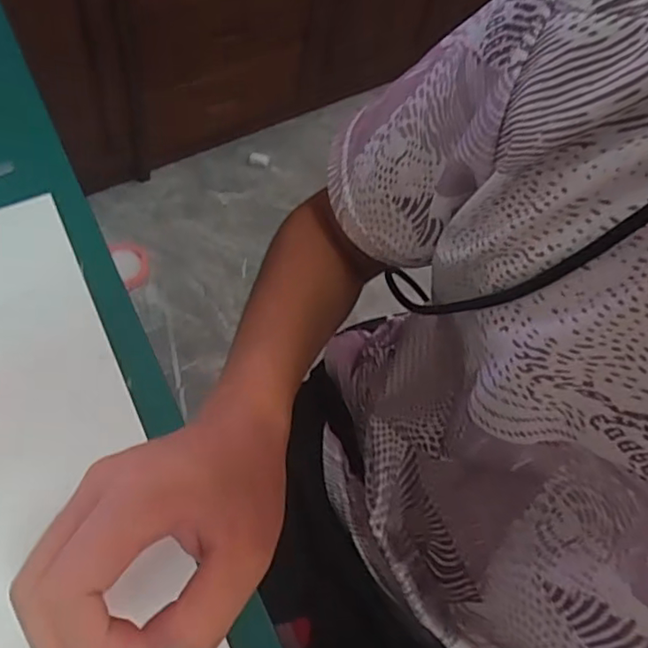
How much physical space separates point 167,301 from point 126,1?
0.586 meters

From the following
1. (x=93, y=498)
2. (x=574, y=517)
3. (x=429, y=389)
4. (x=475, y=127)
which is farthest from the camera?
(x=429, y=389)

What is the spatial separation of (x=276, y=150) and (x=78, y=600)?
137.1cm

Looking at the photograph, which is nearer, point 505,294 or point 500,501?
point 505,294

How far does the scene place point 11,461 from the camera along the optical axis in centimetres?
32.3

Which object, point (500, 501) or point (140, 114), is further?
point (140, 114)

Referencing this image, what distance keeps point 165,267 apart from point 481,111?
1084mm

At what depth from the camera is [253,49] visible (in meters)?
1.238

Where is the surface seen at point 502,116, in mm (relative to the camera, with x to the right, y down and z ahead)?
(69, -83, 240)

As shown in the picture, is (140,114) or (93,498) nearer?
(93,498)

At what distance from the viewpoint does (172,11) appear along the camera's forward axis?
1040mm

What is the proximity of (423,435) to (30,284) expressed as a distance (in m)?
0.284

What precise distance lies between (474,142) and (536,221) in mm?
42

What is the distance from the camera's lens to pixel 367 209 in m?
0.356

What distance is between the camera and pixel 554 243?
0.243 meters

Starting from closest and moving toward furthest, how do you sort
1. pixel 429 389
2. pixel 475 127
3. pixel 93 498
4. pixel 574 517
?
1. pixel 93 498
2. pixel 475 127
3. pixel 574 517
4. pixel 429 389

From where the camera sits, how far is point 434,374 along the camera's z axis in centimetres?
42.0

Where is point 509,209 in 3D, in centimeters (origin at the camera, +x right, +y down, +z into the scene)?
(7.7, -5.0, 26.2)

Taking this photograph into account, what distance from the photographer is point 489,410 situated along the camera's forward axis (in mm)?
300

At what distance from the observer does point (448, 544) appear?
15.63 inches

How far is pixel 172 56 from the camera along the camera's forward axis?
113.1 centimetres

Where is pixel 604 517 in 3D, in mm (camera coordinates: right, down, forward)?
(126, 88, 294)

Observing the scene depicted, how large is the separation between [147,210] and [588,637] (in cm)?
119.9
